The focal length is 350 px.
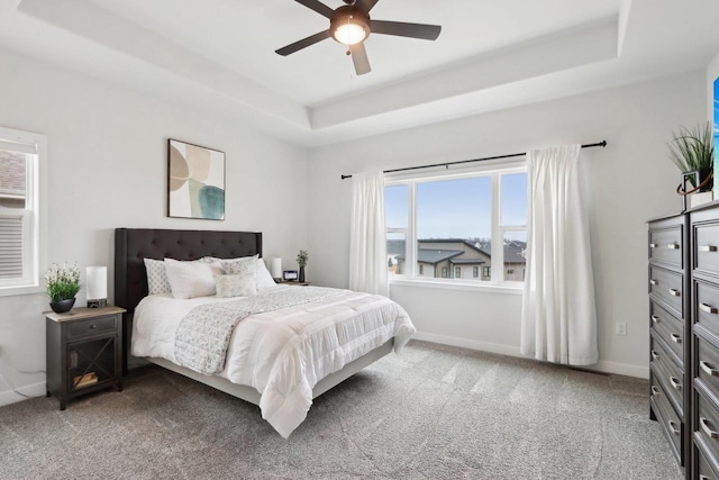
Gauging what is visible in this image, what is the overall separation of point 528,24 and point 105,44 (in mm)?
3221

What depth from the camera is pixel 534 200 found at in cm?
353

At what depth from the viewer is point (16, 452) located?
2.04 m

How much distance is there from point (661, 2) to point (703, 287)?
1.72 metres

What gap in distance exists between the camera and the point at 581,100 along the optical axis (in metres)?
3.40

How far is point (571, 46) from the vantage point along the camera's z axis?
288cm

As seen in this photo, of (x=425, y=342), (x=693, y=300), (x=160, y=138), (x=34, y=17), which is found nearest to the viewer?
(x=693, y=300)

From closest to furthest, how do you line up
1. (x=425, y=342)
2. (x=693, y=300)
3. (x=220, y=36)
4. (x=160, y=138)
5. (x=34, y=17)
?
1. (x=693, y=300)
2. (x=34, y=17)
3. (x=220, y=36)
4. (x=160, y=138)
5. (x=425, y=342)

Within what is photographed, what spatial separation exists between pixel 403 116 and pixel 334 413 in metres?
3.10

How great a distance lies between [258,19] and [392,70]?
1.36m

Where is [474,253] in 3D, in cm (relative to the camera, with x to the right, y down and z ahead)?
(135, 16, 413)

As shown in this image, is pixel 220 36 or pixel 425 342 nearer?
pixel 220 36

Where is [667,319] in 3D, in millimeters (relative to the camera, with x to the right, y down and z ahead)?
(1768, 457, 2014)

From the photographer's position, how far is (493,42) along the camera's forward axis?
118 inches

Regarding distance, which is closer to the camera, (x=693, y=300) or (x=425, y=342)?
(x=693, y=300)

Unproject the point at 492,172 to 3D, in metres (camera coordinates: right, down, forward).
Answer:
(1.50, -0.76, 3.96)

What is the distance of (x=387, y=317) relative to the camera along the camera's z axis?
121 inches

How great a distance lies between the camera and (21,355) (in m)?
2.70

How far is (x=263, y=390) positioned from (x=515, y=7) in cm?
315

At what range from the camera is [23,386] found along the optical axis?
271cm

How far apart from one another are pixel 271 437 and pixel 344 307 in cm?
103

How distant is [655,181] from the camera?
3090 mm

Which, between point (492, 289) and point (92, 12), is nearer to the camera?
point (92, 12)
